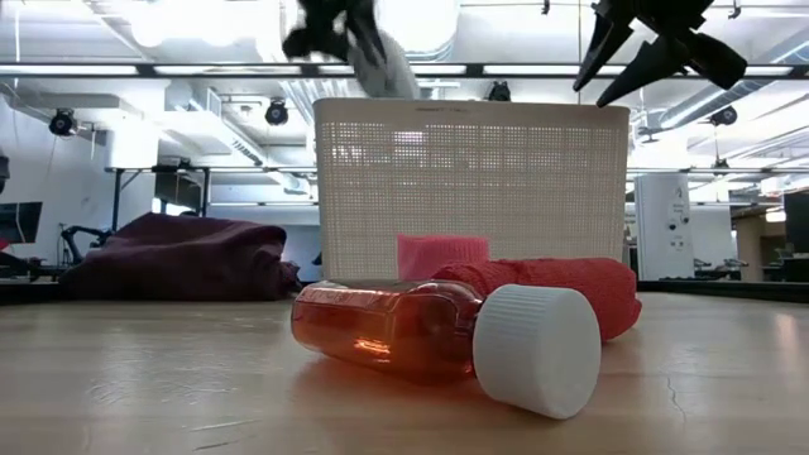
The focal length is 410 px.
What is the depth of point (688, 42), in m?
0.368
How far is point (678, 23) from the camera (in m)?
0.376
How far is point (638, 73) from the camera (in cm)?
39.0
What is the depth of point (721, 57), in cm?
36.1
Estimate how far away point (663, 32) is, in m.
0.377
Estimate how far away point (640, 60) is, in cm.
40.1
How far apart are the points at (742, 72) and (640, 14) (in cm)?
10.4
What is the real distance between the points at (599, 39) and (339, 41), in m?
0.321
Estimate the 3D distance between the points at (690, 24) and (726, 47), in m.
0.043
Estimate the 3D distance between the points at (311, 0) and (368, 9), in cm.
7.0
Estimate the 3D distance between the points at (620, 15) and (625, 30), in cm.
1.4
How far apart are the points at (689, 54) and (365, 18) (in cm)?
35.9
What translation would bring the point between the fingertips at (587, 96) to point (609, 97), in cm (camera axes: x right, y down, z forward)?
1.8, 0.5, -1.0
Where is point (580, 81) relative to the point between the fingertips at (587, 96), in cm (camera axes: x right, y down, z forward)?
-1.4, -0.9, -1.8
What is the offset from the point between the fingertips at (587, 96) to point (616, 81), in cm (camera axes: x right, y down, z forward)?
2.6, -1.3, -0.8
